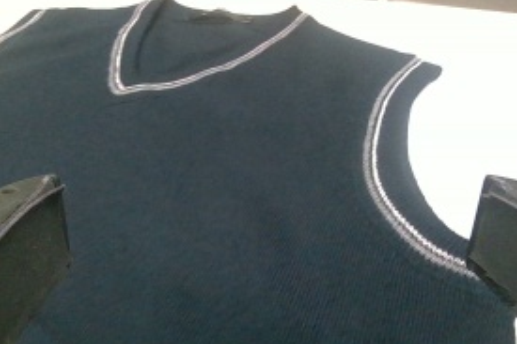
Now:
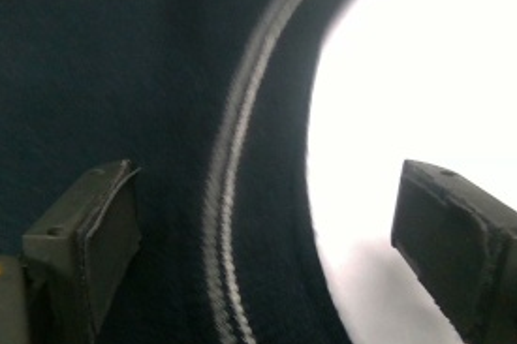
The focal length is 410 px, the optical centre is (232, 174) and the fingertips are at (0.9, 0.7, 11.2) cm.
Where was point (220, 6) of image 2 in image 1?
[353, 87]
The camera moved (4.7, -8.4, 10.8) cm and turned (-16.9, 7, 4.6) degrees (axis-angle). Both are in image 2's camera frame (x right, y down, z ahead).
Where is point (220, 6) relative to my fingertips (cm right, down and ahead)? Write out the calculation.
Same point in image 1: (353, 87)
Lens distortion: small
Corrected for the turn = (353, 87) rotated by (16.9, -7, -4.6) degrees = (298, -56)
Disparity in x = 298 − 220 = 78 px
Pixels from centre = 298 − 232 = 66 px
Depth = (focal length × move right − pixels from centre × move ahead) / disparity = (410 × 4.7 − 66 × 10.8) / 78 = (1927 − 712.8) / 78 = 1214.2 / 78 = 15.6 cm
Right of the camera = (x − centre x) × depth / focal length = (220 − 232) × 15.6 / 410 = -0.5 cm
Down from the camera = (y − centre y) × depth / focal length = (6 − 174) × 15.6 / 410 = -6.4 cm
From the fingertips = (right, down, depth) − fingertips = (-0.5, -6.4, 15.6) − (0.9, 0.7, 11.2) = (-1.4, -7.1, 4.4) cm
If I closed now, would that point be between the fingertips? no
